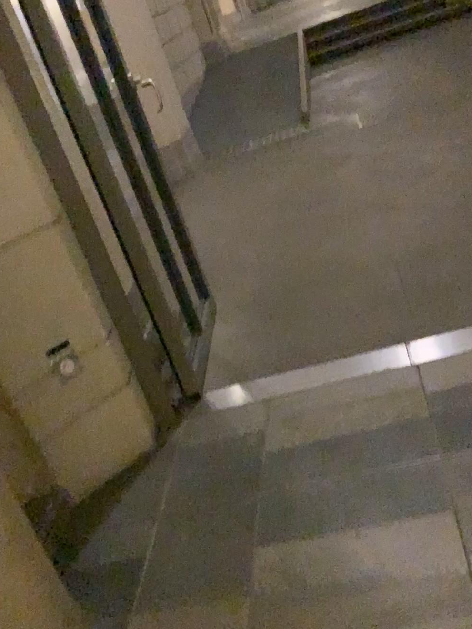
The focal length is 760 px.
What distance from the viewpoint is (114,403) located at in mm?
2433

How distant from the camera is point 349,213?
4.10m

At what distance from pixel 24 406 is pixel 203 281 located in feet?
5.08

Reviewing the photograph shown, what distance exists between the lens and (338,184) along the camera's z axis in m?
4.67

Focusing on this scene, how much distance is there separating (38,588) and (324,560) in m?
0.68

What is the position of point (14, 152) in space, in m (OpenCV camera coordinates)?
(-0.63, -0.46, 2.14)

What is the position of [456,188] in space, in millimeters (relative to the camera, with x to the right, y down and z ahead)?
(1128, -644, 3875)

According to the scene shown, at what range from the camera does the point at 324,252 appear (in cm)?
367

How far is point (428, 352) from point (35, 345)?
126 cm

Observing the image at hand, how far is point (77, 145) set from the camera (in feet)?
7.87

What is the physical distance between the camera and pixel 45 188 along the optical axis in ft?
7.36

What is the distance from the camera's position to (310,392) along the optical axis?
2534 millimetres

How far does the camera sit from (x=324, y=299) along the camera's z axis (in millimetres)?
3174

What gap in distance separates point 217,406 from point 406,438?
75 centimetres

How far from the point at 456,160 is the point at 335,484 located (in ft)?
9.23

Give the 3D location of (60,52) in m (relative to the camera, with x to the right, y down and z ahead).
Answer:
(-0.55, -0.81, 2.36)

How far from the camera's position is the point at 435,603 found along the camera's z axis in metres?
1.59

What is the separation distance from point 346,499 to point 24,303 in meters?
1.06
